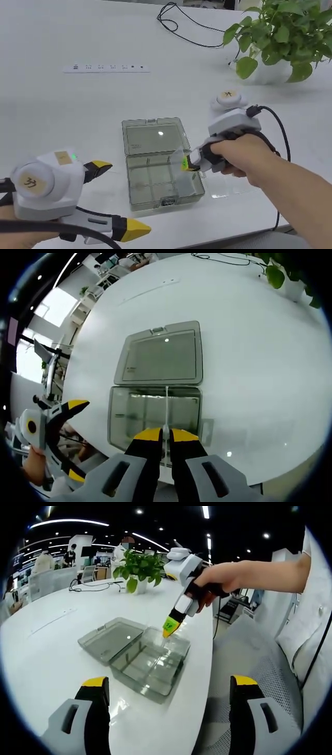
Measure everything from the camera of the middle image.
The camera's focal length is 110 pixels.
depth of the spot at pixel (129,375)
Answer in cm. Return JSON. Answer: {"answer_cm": 20.1}
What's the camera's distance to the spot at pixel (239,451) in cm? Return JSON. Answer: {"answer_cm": 12.0}
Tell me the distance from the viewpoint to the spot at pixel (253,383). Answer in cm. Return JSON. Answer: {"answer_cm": 13.7}
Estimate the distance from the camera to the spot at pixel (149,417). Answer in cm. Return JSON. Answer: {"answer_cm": 19.4}
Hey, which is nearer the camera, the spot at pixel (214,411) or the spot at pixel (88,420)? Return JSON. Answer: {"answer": "spot at pixel (214,411)"}
